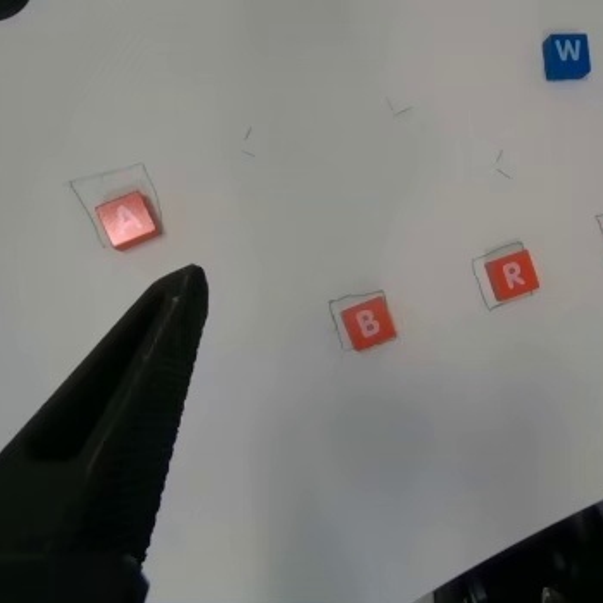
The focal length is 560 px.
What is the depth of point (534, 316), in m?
0.417
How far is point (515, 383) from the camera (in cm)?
41.2
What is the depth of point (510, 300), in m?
0.414
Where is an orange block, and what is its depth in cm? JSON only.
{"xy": [128, 221], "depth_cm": 35.9}
